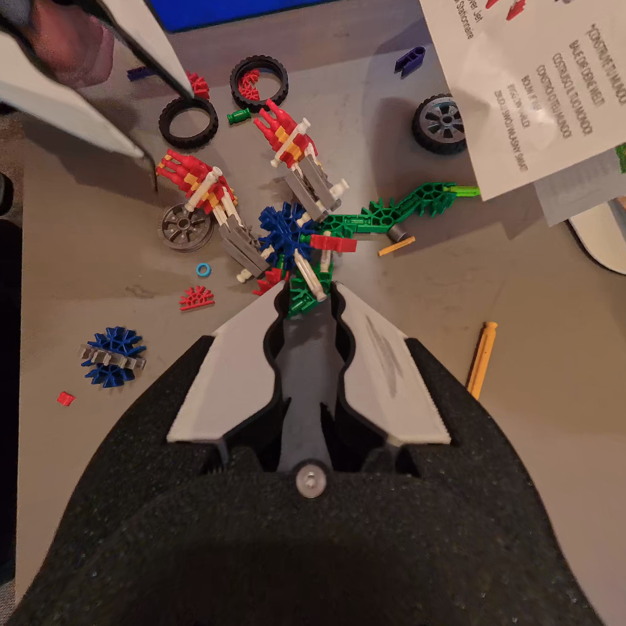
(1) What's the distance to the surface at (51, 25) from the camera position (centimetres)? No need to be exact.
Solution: 14 centimetres
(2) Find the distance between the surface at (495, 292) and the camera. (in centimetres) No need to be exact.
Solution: 16 centimetres
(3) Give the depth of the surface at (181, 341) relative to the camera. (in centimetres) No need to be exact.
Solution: 17 centimetres
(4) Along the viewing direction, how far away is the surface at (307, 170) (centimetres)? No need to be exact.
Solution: 14 centimetres
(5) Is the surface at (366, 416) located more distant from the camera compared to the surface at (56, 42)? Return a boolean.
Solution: false
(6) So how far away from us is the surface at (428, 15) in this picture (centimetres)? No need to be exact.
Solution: 10 centimetres
